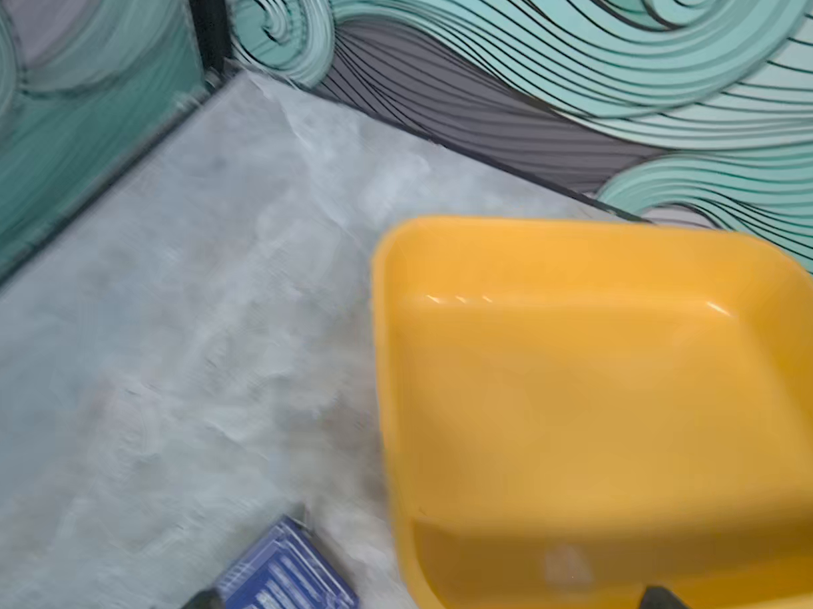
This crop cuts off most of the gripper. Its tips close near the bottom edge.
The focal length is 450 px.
how far is the yellow plastic tray @ (645, 419) in front of gripper along the direction its pointing
Answer: 21.9 centimeters.
Does reaching the yellow plastic tray @ (645, 419) mean moving the hand left or right?
Answer: Right.
